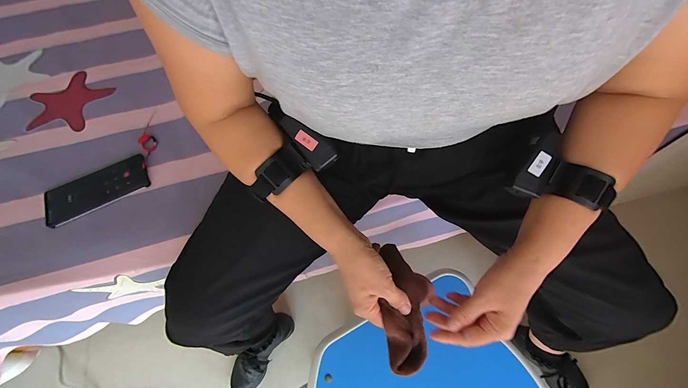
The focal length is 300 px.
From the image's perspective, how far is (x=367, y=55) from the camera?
8.14 inches

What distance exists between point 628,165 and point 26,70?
1.076 metres

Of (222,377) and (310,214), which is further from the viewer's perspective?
(222,377)

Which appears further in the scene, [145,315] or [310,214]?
[145,315]

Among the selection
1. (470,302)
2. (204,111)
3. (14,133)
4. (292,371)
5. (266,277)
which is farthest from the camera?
(292,371)

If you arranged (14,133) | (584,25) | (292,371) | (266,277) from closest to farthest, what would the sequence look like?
(584,25) → (266,277) → (14,133) → (292,371)

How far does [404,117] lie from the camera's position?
24.8cm

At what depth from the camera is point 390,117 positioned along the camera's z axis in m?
0.248

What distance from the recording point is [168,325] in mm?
415

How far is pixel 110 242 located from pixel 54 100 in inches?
15.42

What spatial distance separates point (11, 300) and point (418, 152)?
2.084ft

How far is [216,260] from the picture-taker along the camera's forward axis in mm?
398

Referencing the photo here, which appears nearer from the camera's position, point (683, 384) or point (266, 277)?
point (266, 277)

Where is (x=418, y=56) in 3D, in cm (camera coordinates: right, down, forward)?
(5.2, -9.6, 21.1)

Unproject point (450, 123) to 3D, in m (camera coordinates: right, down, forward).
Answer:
(0.088, -0.058, 0.252)

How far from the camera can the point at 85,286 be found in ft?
1.564

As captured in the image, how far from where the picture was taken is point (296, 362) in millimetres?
812

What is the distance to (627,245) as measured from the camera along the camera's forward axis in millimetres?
385

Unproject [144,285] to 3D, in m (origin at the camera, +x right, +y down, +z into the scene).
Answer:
(-0.346, 0.159, 0.528)

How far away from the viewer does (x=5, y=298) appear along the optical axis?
0.453 meters

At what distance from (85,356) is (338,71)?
42.75 inches

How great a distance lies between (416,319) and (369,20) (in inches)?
11.86

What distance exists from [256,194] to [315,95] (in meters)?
0.152
